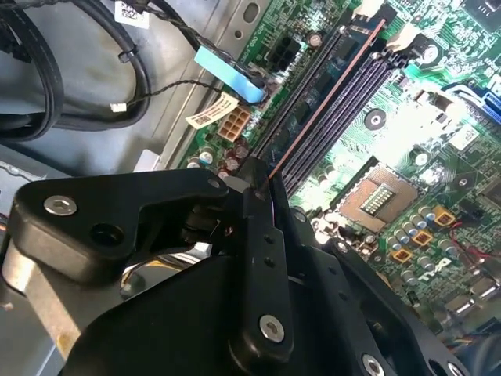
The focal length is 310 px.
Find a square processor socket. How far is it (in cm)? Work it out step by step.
Pixel: (378, 199)
Opposite edges: (354, 222), (398, 178)
Size in pixels = sqrt((398 - 354)^2 + (222 - 178)^2) = 62 px
Physical size: about 3.9 cm
Distance from the camera = focal length * physical size / size in pixels = 310 * 3.9 / 62 = 19.5 cm
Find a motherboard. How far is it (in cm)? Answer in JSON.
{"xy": [376, 121], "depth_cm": 16.9}
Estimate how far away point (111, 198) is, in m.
0.079
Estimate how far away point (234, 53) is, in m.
0.158
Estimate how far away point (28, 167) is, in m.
0.137
